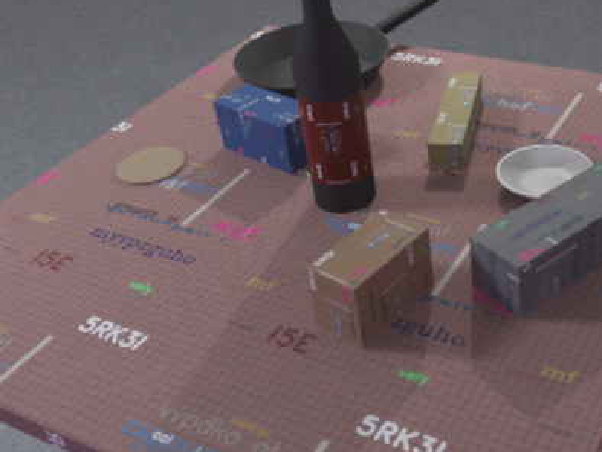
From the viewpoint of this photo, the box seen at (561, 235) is 84 cm away.
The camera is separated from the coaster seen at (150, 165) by 120 cm.
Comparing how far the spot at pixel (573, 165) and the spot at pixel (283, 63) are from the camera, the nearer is the spot at pixel (573, 165).
